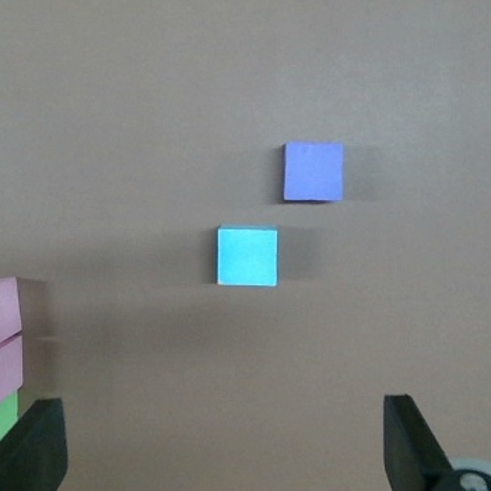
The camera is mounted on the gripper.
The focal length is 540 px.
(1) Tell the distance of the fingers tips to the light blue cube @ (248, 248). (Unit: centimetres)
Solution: about 39.6 cm
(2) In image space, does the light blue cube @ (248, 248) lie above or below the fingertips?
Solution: above
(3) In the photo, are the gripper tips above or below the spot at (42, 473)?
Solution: above
